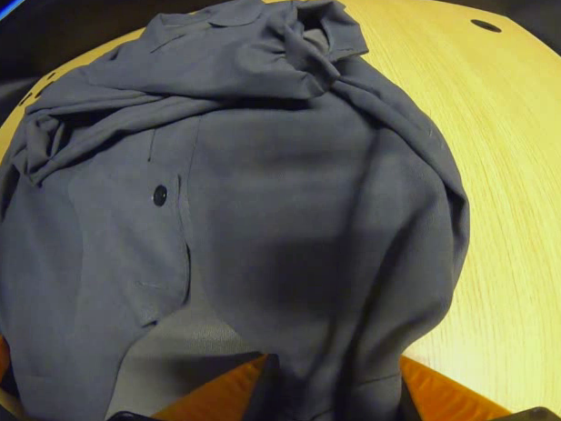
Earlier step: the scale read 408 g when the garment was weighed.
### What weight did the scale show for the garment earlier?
The scale showed 408 g.

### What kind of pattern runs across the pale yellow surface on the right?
Wood grain

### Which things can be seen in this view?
A grey garment, a wooden table and orange gripper fingers are in view.

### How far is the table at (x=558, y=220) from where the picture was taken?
The table at (x=558, y=220) sits about 5.4 inches away.

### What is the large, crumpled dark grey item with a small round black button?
A piece of clothing

